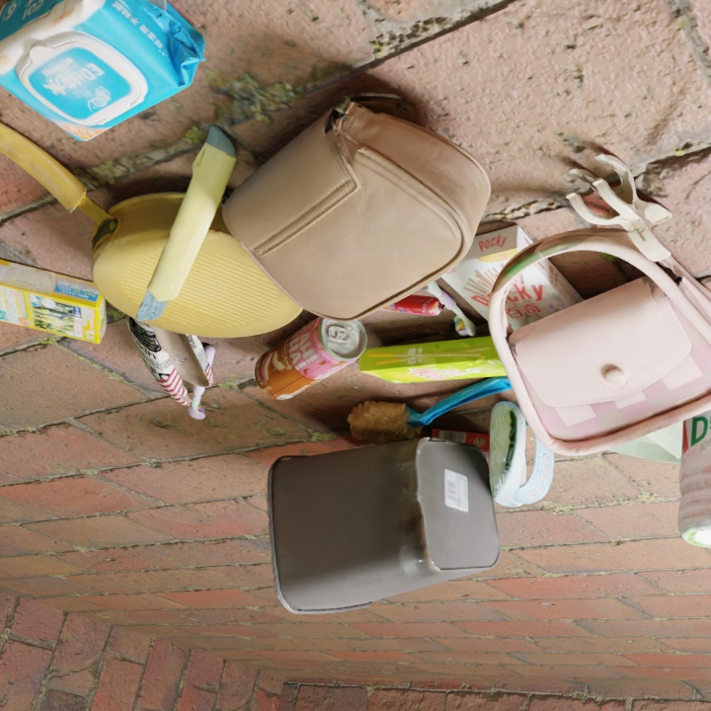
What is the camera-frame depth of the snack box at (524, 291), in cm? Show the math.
Edge pixels: (477, 235), (546, 316)
True size parallel to the image plane ≈ 9.7 cm
Size in pixels = √((546 − 477)² + (316 − 235)²) = 106 px
Focal length ≈ 910 px
Distance = focal length × true size / size in pixels = 910 × 9.7 / 106 = 83.3 cm
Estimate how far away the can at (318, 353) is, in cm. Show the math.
Edge pixels: (257, 383), (363, 325)
True size parallel to the image plane ≈ 12.8 cm
Size in pixels = √((363 − 257)² + (383 − 325)²) = 121 px
Distance = focal length × true size / size in pixels = 910 × 12.8 / 121 = 96.3 cm
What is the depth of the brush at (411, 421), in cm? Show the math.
Edge pixels: (347, 419), (511, 388)
True size parallel to the image plane ≈ 19.5 cm
Size in pixels = √((511 − 347)² + (419 − 388)²) = 167 px
Distance = focal length × true size / size in pixels = 910 × 19.5 / 167 = 106.3 cm
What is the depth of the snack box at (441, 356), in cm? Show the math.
Edge pixels: (360, 370), (498, 355)
True size parallel to the image plane ≈ 14.3 cm
Size in pixels = √((498 − 360)² + (370 − 355)²) = 139 px
Distance = focal length × true size / size in pixels = 910 × 14.3 / 139 = 93.6 cm
